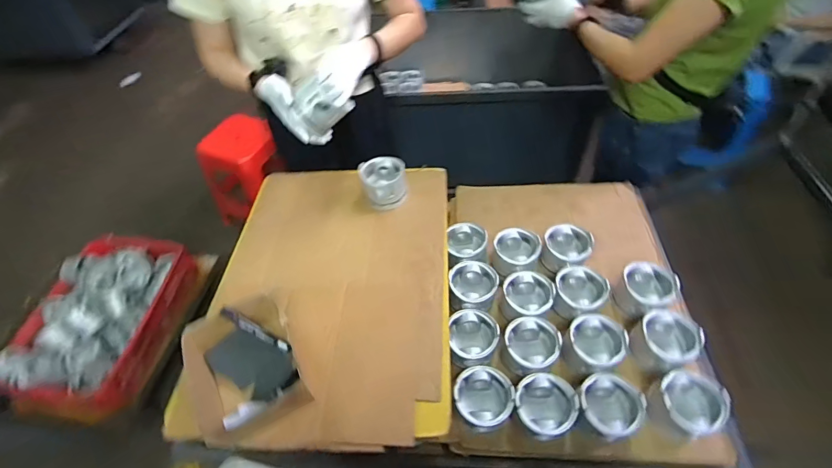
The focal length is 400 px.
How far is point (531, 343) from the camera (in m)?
0.766
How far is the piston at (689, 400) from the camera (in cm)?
72.0
